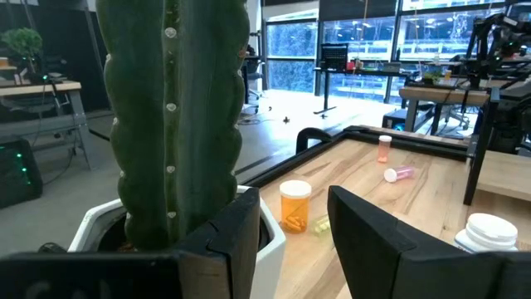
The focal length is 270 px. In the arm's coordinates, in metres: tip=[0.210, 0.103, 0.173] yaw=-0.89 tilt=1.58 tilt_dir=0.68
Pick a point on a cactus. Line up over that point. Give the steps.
Cactus: at (176, 40)
Spot straight below the gripper: below the image
Error right in the image ≈ -0.048 m
Error up in the image ≈ 0.020 m
Image right, in the arm's axes = (cos(yaw), sin(yaw)) = (cos(-0.89), sin(-0.89)) = (0.629, -0.777)
Image up, in the arm's axes = (-sin(yaw), cos(yaw)) = (0.777, 0.629)
Move = error right × image right + error up × image up = -0.048 × (0.629, -0.777) + 0.020 × (0.777, 0.629) = (-0.015, 0.050) m
Goal = tip + move = (0.210, 0.103) + (-0.015, 0.050) = (0.195, 0.153) m
Distance to move = √((-0.015)² + 0.050²) = 0.052 m
Lined up before moving (within 0.02 m)? 0.052 ≥ 0.02, so no
